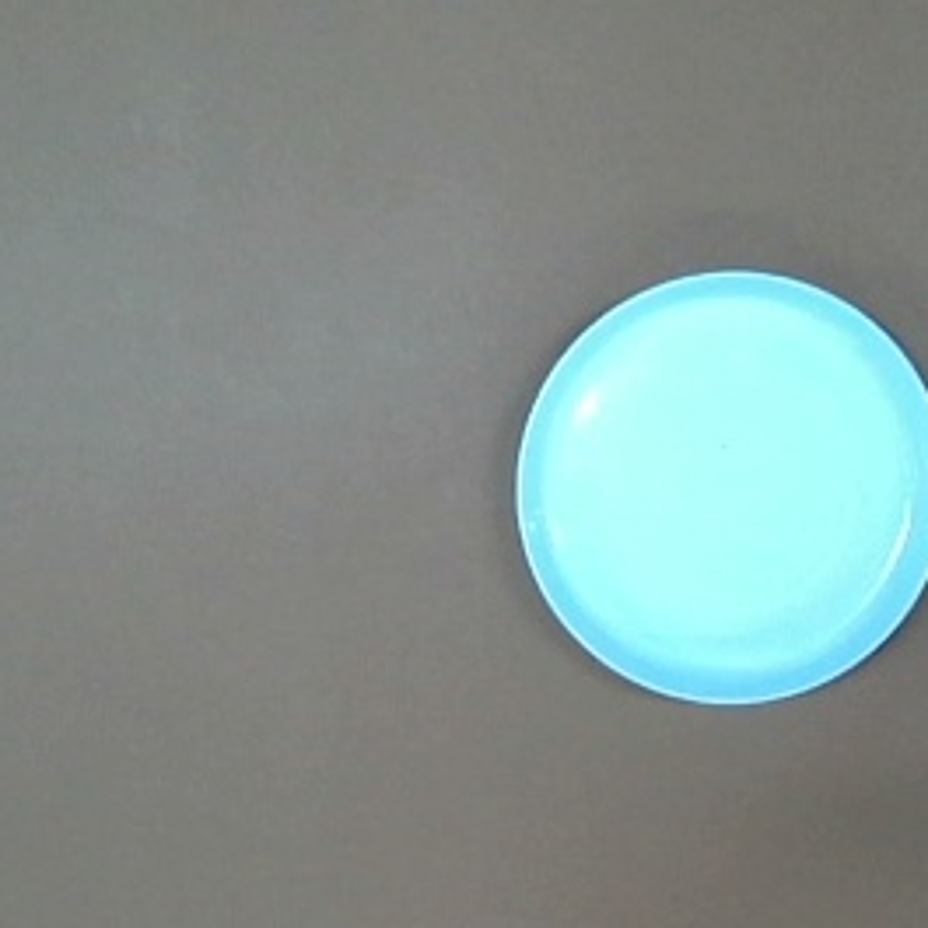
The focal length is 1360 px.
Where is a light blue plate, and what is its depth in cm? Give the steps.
Pixel: (730, 467)
Endpoints: (731, 274), (731, 702)
Size in the image = 702 - 274 = 428 px
Real size: about 18.5 cm
Depth = focal length * real size / size in the image = 1360 * 18.5 / 428 = 58.8 cm
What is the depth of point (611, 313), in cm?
57.9
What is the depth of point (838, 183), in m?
0.584
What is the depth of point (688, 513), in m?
0.602
